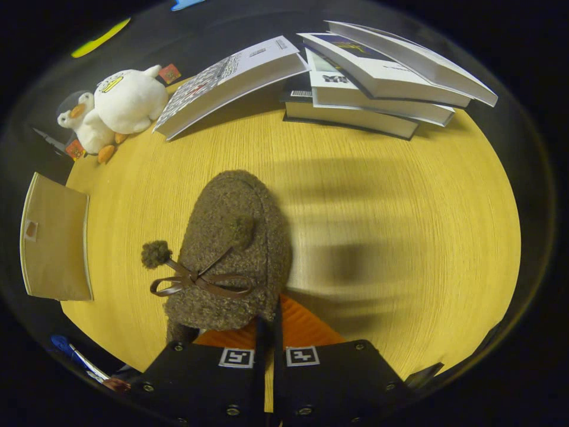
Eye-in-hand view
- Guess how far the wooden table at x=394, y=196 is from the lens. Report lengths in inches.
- 6.8 in
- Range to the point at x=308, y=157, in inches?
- 7.9 in
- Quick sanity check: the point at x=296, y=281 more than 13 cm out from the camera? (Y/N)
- Y
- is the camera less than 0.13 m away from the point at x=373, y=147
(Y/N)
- N
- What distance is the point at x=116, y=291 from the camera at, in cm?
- 20.3 cm
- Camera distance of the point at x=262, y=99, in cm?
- 23.8 cm
